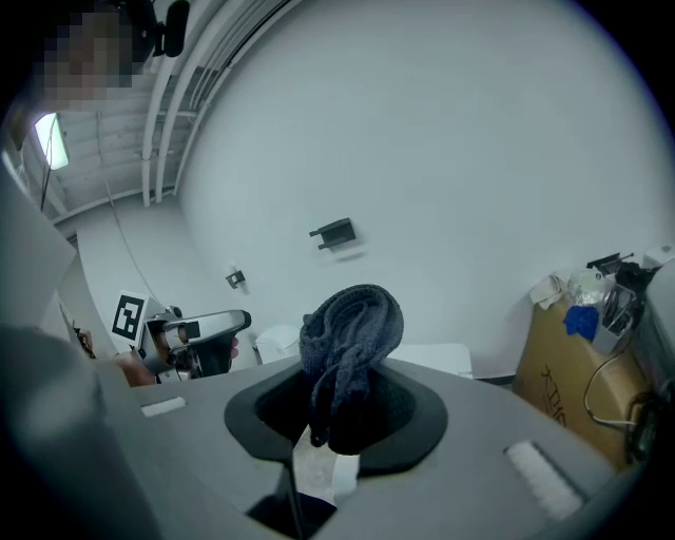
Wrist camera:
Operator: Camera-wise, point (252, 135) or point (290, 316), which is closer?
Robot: point (252, 135)
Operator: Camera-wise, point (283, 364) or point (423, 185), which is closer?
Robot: point (283, 364)
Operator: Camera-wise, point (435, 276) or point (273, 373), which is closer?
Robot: point (273, 373)
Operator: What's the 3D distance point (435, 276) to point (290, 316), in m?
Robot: 1.036 metres
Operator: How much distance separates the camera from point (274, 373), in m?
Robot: 0.071 metres
